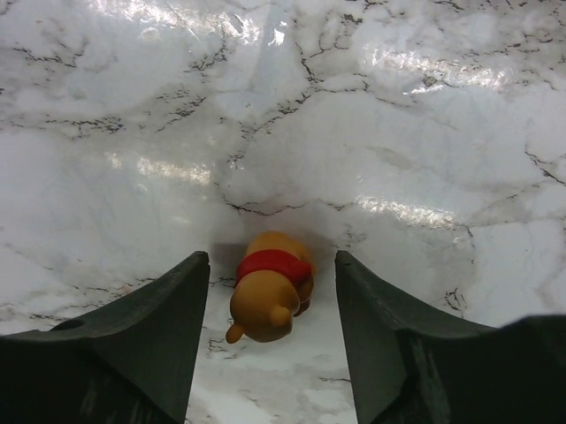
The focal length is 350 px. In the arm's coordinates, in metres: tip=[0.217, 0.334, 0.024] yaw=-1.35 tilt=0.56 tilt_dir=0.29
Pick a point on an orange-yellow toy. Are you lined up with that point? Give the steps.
Orange-yellow toy: pixel (276, 271)
Where the gripper would land: (271, 259)
Error right in the image ≈ 0.004 m
Error up in the image ≈ 0.004 m
Image right, in the arm's axes = (cos(yaw), sin(yaw)) = (cos(-1.35), sin(-1.35)) = (0.219, -0.976)
Image up, in the arm's axes = (-sin(yaw), cos(yaw)) = (0.976, 0.219)
Move = error right · image right + error up · image up = 0.004 · (0.219, -0.976) + 0.004 · (0.976, 0.219) = (0.005, -0.003) m
Goal = tip + move = (0.217, 0.334) + (0.005, -0.003) = (0.222, 0.331) m
Length of the move = √(0.005² + (-0.003)²) = 0.006 m
Lined up (within 0.02 m)? 0.006 < 0.02, so yes
